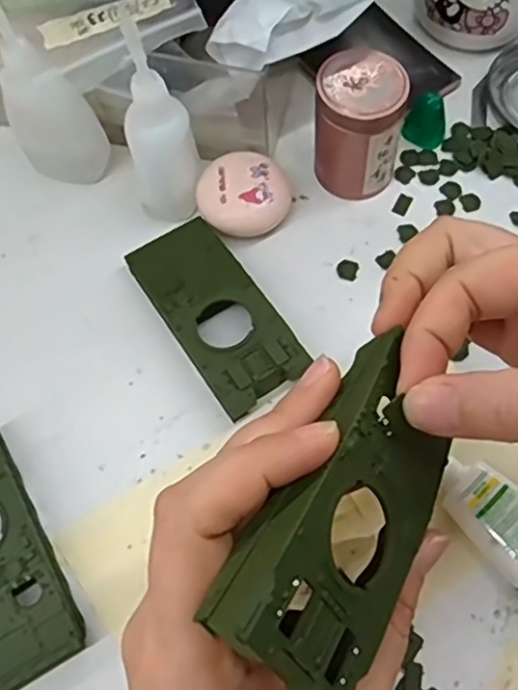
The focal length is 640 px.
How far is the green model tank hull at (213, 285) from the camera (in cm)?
31.6
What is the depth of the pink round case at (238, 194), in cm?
34.0
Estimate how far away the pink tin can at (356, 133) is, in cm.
33.6
